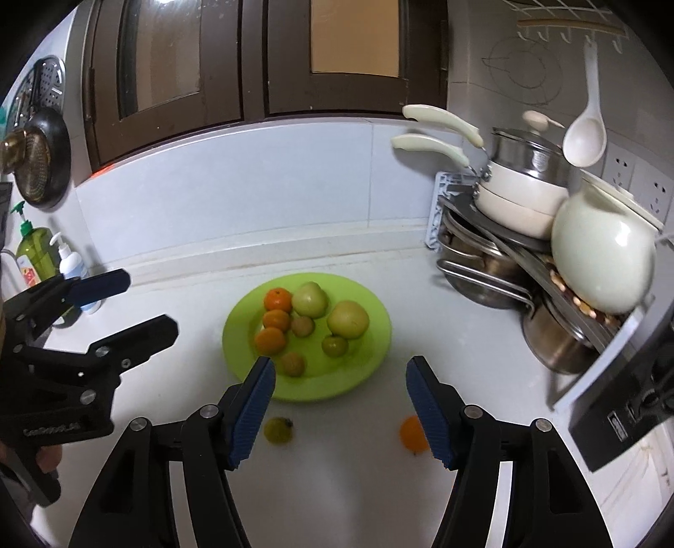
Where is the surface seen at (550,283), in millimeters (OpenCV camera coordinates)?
(244, -8, 230)

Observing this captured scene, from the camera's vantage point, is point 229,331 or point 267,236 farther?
point 267,236

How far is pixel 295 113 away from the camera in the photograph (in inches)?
15.11

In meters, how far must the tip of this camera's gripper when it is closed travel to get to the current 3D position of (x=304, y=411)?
0.167

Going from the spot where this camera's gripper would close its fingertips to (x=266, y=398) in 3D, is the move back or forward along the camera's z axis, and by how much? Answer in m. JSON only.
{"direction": "back", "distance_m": 0.030}

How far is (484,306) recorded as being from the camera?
1.274 feet

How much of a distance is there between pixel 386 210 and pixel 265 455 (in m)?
0.443

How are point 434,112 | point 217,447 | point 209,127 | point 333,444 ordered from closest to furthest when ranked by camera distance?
point 217,447, point 333,444, point 434,112, point 209,127

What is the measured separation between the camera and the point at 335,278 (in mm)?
408

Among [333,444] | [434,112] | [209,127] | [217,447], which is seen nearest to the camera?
[217,447]

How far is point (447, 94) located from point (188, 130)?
0.514 metres

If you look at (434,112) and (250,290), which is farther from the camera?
(250,290)

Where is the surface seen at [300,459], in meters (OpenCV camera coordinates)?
(-0.040, 0.168, 0.216)

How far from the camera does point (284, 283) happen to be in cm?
40.2

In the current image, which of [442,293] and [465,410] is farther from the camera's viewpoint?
[442,293]

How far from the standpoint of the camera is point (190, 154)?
0.330 m

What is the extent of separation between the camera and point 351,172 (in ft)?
1.369

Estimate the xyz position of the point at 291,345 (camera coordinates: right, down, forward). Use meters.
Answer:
(-0.064, 0.071, 0.326)

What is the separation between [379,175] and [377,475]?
1.463 ft

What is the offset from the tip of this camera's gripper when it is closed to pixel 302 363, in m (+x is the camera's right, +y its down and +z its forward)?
(-0.045, 0.047, 0.156)

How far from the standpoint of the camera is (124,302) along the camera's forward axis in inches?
15.29

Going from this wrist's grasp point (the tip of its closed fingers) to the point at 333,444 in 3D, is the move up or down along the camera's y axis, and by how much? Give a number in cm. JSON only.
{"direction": "down", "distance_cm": 12.0}

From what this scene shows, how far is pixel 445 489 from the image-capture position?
0.183 m

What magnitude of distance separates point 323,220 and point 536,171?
369 millimetres

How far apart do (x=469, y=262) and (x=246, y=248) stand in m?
0.380

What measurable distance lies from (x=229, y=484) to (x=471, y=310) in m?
0.406

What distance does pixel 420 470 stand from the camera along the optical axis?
0.665ft
